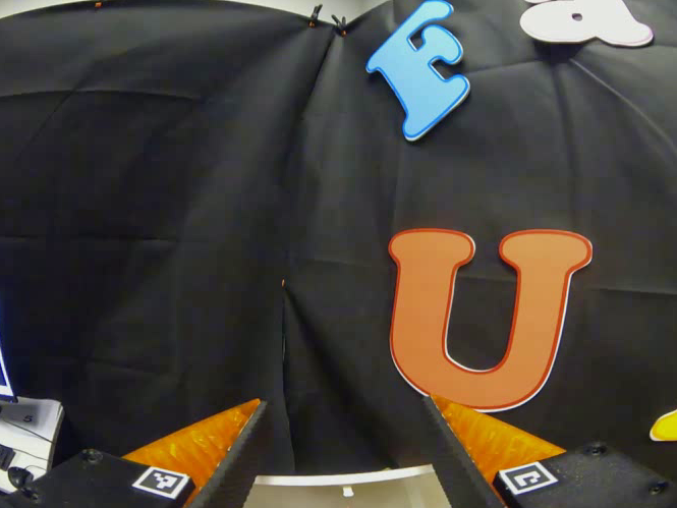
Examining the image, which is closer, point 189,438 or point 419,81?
point 189,438

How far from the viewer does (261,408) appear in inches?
4.80

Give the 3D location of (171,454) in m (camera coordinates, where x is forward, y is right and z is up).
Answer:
(0.076, -0.055, -0.073)

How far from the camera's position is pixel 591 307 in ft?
0.936

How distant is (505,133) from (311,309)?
1.668ft

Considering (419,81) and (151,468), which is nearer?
(151,468)

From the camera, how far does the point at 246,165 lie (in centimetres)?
67.3

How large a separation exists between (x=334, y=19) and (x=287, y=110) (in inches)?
16.59

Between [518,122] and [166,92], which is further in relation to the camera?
[166,92]

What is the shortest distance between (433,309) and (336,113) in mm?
533

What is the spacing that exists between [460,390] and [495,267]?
206mm

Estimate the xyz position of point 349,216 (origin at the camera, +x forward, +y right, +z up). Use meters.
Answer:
(0.621, 0.021, 0.083)

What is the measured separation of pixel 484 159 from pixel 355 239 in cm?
28.6

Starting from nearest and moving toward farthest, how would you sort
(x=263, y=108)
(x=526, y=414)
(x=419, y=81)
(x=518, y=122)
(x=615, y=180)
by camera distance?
1. (x=615, y=180)
2. (x=526, y=414)
3. (x=518, y=122)
4. (x=419, y=81)
5. (x=263, y=108)

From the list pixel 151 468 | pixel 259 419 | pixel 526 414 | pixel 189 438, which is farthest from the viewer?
pixel 526 414

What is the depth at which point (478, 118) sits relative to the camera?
0.434m

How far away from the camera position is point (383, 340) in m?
0.542

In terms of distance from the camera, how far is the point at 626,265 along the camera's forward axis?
256 millimetres

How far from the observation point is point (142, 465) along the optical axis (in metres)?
0.062

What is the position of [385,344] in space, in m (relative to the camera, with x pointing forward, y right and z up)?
(0.537, 0.080, -0.177)

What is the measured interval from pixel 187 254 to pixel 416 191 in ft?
1.539

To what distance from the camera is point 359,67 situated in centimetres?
66.8

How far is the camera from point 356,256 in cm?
60.1
